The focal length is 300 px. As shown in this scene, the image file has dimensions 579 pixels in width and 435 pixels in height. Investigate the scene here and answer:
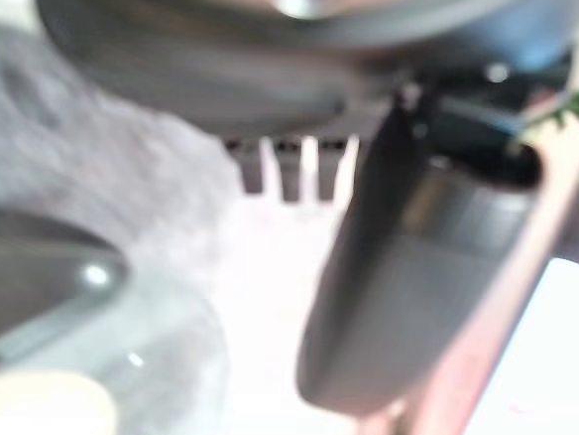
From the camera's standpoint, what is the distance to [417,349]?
0.07m

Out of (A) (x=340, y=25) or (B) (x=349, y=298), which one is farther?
(B) (x=349, y=298)

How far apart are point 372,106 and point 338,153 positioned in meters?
0.06

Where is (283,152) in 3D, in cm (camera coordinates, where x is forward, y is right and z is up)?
(16.5, -0.3, 3.5)

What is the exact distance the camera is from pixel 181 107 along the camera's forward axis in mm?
70

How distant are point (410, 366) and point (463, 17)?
3.03 inches

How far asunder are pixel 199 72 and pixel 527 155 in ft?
0.19

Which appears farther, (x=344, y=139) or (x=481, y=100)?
(x=344, y=139)

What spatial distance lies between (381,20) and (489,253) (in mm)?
40

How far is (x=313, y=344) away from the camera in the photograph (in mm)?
89

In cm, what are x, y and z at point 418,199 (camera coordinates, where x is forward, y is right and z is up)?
(5.0, 2.2, 0.3)

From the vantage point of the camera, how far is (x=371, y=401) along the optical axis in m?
0.09

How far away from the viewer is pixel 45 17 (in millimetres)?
50

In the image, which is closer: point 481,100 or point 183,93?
point 481,100

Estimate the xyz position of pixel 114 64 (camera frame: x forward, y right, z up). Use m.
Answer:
(0.058, -0.032, 0.028)

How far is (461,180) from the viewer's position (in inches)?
1.80

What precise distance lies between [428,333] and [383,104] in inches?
2.15

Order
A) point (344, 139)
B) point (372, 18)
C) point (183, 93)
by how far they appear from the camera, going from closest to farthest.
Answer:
1. point (372, 18)
2. point (183, 93)
3. point (344, 139)

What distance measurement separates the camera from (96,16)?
0.05 metres

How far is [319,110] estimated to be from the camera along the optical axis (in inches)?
2.51

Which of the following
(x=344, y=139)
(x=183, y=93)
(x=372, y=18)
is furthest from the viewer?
(x=344, y=139)

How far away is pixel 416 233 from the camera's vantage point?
51mm

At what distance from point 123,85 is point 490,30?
0.214 ft
